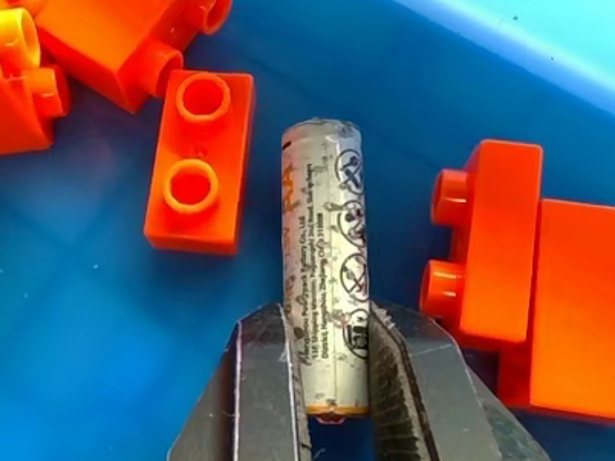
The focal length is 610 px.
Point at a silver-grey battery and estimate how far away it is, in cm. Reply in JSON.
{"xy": [328, 267], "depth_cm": 9.6}
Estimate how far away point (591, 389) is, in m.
0.091
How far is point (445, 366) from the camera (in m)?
0.075
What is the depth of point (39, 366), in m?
0.115
